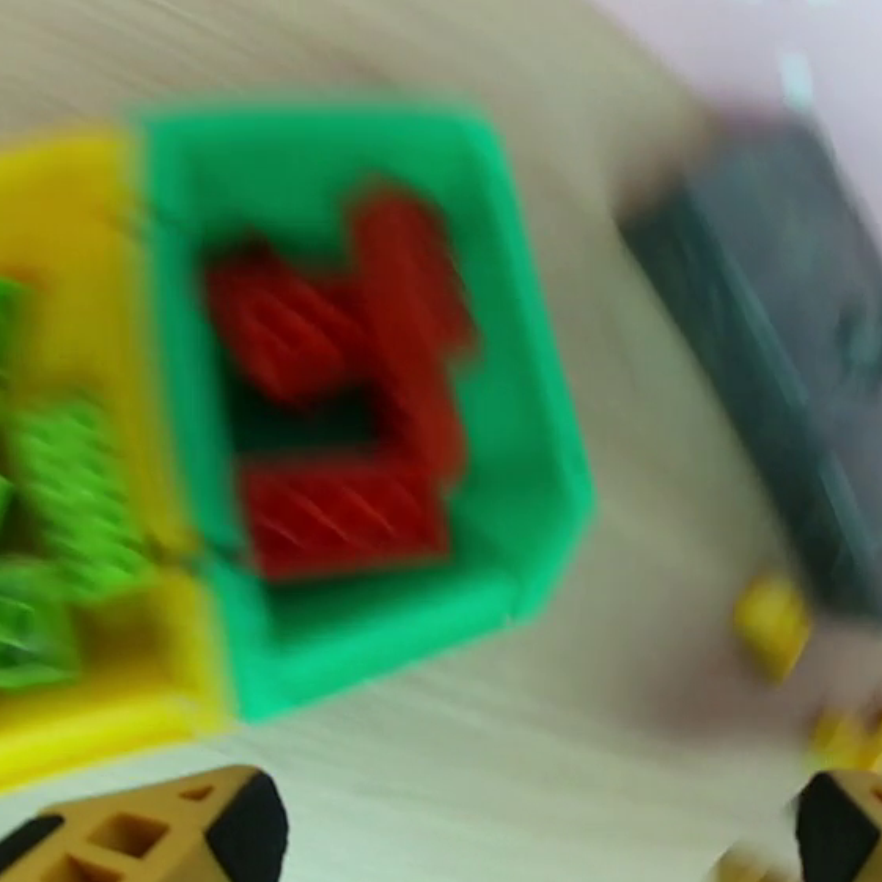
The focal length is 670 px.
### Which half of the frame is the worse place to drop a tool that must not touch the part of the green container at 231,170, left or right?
left

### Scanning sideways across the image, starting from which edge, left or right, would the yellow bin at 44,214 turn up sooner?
left

